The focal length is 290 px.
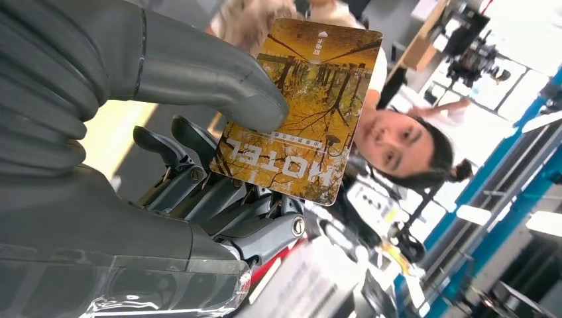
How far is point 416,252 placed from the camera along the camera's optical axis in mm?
1827

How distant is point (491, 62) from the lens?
10.931 ft

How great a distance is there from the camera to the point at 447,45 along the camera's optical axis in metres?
2.541

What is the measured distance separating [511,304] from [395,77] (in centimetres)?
172.6

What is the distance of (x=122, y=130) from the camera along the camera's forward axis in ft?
1.748

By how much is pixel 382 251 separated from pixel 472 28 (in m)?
2.081

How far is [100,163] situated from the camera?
53.8 cm

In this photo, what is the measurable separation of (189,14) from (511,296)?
2049 millimetres

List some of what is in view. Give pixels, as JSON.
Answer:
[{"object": "ID card", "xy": [302, 109]}]

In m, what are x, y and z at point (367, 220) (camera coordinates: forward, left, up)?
(1.777, -0.542, -0.362)

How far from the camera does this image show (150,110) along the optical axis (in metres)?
0.557

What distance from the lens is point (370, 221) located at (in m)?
1.776

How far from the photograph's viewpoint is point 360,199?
183.6cm

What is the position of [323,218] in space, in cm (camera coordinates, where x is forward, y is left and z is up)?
(187.6, -28.4, -36.4)
